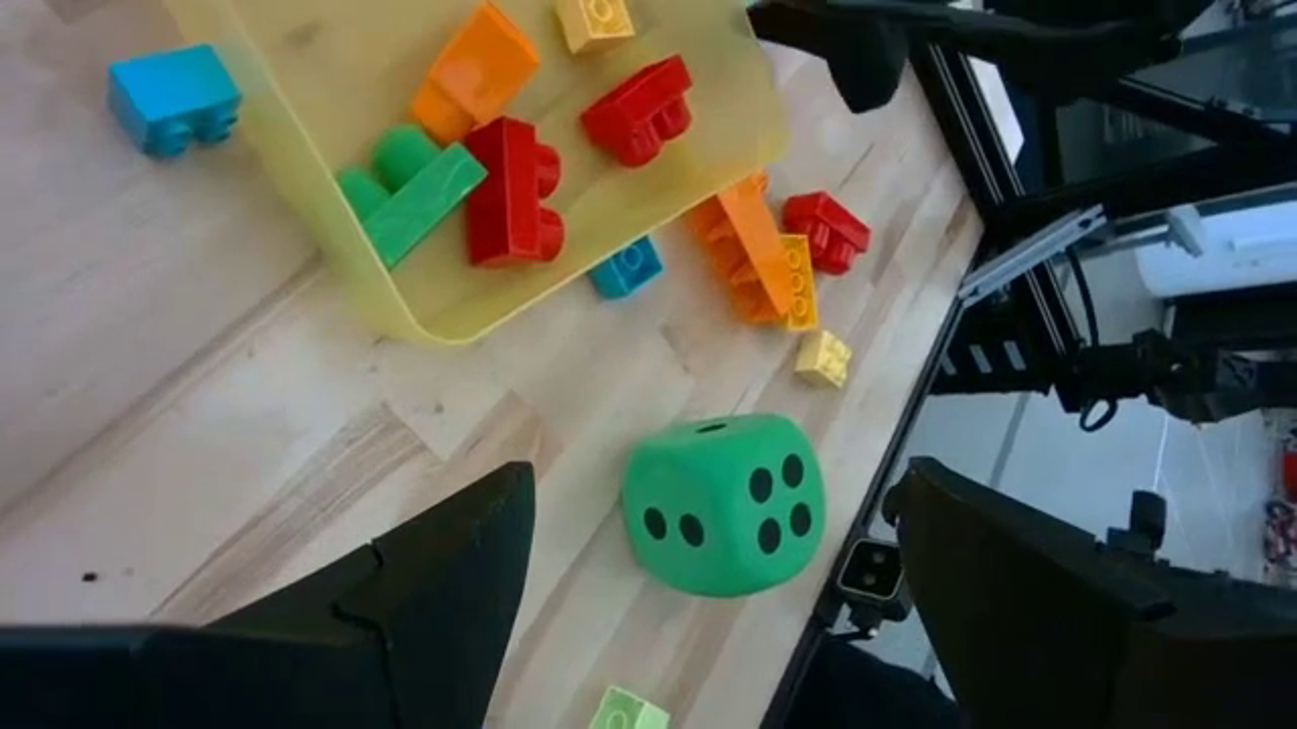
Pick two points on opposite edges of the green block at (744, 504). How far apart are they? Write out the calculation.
True size ≈ 10.5 cm
Edges: (627, 522), (824, 492)
Size in pixels = √((824 - 627)² + (522 - 492)²) = 199 px
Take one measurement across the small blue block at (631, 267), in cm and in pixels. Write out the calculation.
True size ≈ 3.8 cm
Edges: (599, 289), (654, 252)
Size in pixels = √((654 - 599)² + (289 - 252)²) = 66 px
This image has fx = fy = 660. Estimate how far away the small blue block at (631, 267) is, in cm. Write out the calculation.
Depth = focal length × true size / size in pixels = 660 × 3.8 / 66 = 38.0 cm
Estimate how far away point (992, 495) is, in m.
0.09
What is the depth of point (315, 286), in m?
0.27
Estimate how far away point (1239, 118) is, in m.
0.52
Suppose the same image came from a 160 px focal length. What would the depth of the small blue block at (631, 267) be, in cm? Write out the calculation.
Depth = focal length × true size / size in pixels = 160 × 3.8 / 66 = 9.2 cm
